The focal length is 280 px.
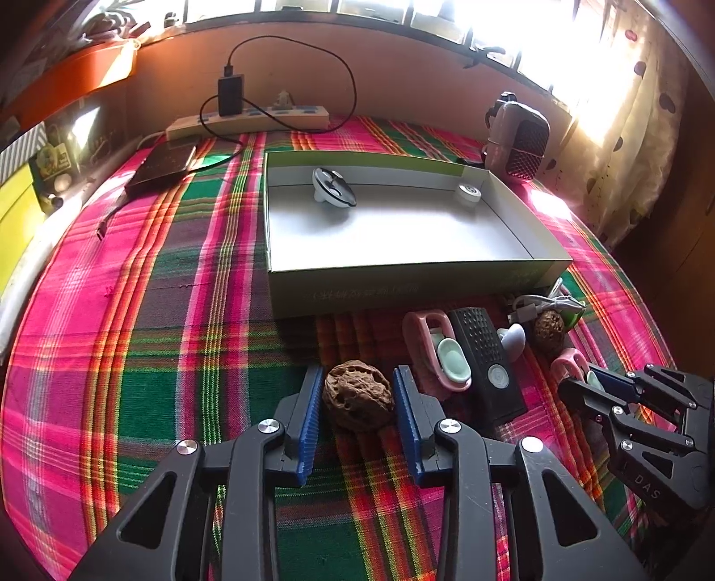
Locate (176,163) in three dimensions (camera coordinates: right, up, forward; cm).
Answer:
(-19.7, 15.2, 22.3)

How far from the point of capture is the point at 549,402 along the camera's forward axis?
13.8 centimetres

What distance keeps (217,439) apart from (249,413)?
20 millimetres

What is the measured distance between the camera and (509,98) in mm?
294

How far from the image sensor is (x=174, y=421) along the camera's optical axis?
0.101 m

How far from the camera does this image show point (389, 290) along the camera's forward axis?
0.487ft

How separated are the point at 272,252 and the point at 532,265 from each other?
0.594 ft

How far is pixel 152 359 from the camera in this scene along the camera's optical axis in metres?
0.116

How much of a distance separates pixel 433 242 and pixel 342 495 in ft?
0.611

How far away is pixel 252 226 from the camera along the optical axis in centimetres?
19.1

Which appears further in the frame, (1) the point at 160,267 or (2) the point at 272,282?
(1) the point at 160,267

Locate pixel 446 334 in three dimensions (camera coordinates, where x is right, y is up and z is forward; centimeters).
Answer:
(4.5, -1.5, 13.5)

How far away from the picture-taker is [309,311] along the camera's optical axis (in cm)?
14.6

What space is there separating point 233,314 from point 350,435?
8.9 centimetres

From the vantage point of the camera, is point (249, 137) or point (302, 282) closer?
point (302, 282)

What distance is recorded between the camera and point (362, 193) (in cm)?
23.7

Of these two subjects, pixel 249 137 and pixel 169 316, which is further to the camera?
pixel 249 137
